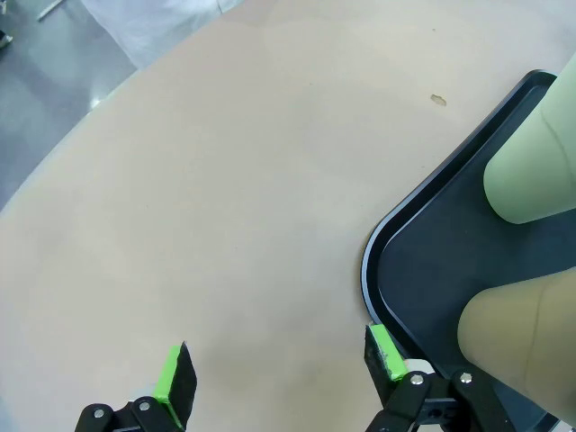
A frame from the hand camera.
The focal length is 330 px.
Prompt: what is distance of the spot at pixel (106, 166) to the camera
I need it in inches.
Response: 10.9 in

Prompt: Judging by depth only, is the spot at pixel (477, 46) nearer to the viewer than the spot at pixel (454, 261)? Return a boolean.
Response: false

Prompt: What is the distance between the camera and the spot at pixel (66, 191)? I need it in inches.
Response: 11.0 in

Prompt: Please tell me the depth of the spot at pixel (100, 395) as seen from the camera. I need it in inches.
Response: 9.3 in

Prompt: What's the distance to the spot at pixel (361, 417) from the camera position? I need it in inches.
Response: 8.5 in

